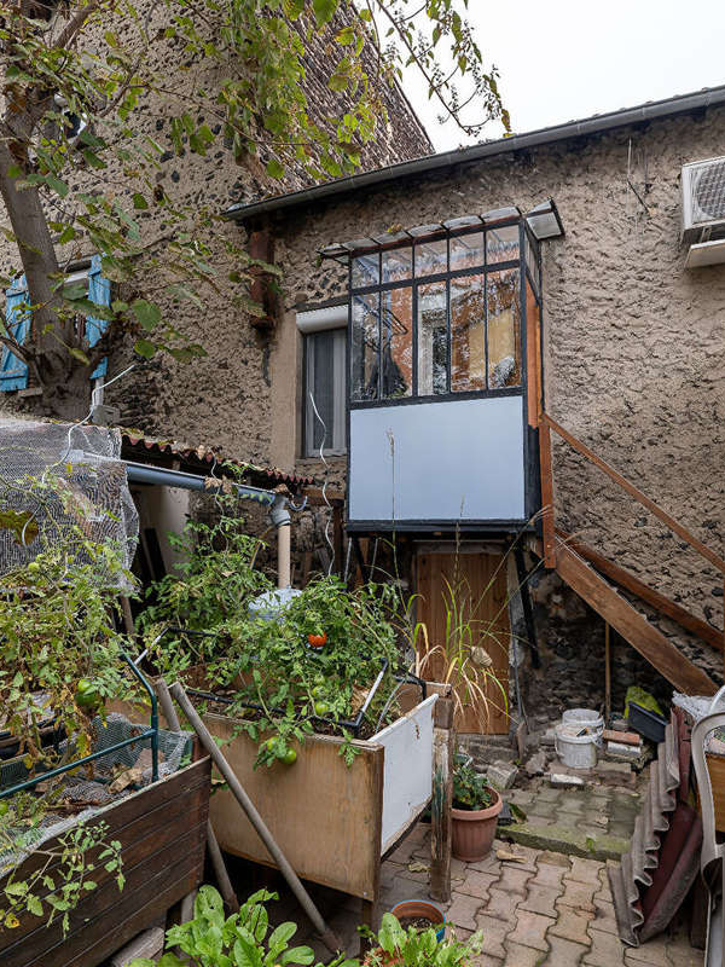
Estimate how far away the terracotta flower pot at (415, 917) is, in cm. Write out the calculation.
Edges: (392, 908), (446, 924)
Real span ≈ 25.3 cm
Apparent span = √((446 − 392)² + (924 − 908)²) = 56 px
Focal length ≈ 580 px
Depth = focal length × real span ÷ apparent span = 580 × 25.3 ÷ 56 = 262.0 cm
